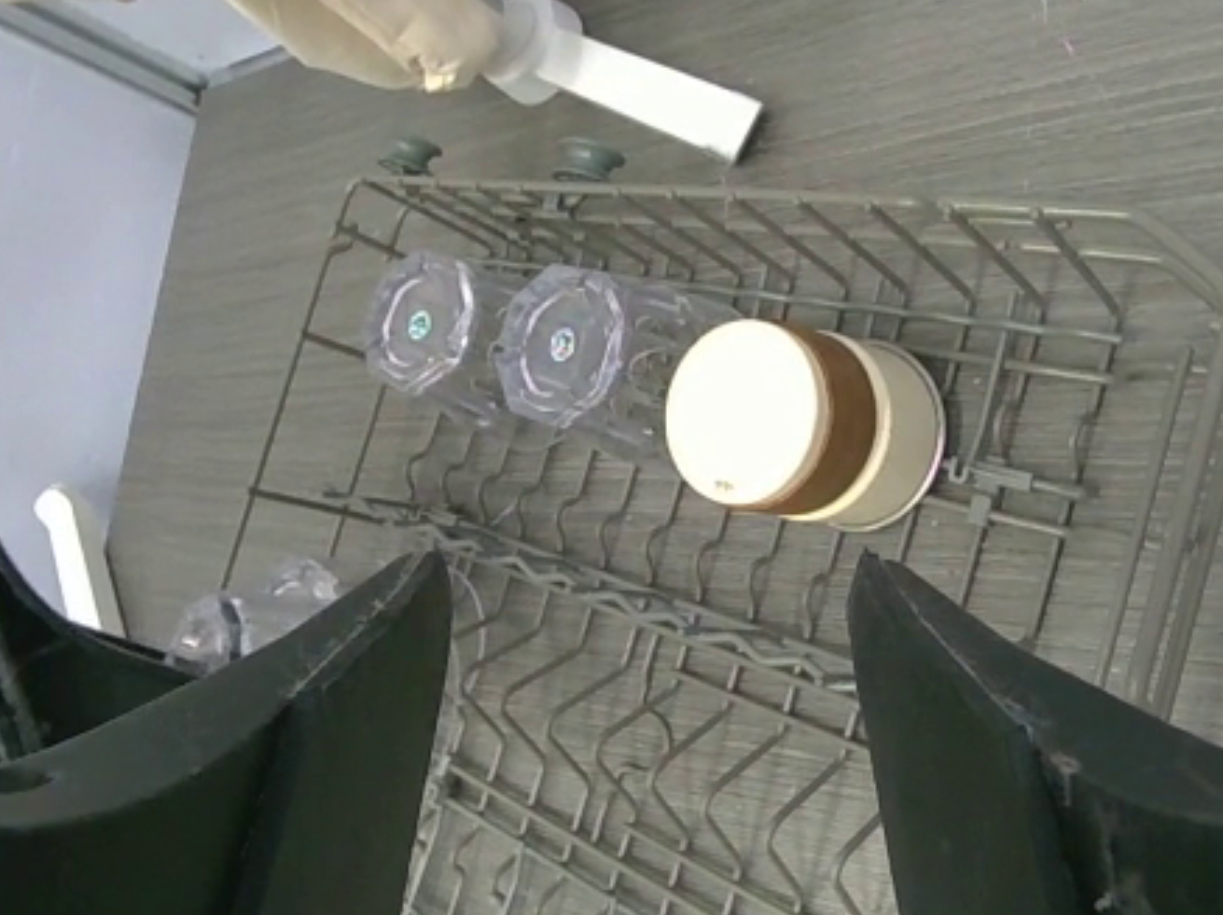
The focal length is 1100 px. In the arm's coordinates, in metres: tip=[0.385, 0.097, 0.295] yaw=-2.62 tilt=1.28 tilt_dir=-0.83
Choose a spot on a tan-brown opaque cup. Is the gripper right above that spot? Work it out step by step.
Tan-brown opaque cup: pixel (804, 423)
Going straight down, the gripper lands at: (1154, 723)
Error right in the picture ≈ -0.073 m
Error up in the picture ≈ 0.093 m
Picture right, in the arm's axes = (cos(yaw), sin(yaw)) = (cos(-2.62), sin(-2.62)) = (-0.867, -0.498)
Picture up, in the arm's axes = (-sin(yaw), cos(yaw)) = (0.498, -0.867)
Move = error right * picture right + error up * picture up = -0.073 * (-0.867, -0.498) + 0.093 * (0.498, -0.867) = (0.110, -0.044) m
Goal = tip + move = (0.385, 0.097) + (0.110, -0.044) = (0.495, 0.053) m
Length of the move = sqrt(0.110^2 + (-0.044)^2) = 0.118 m
Lined up (within 0.02 m)? 0.118 >= 0.02, so no
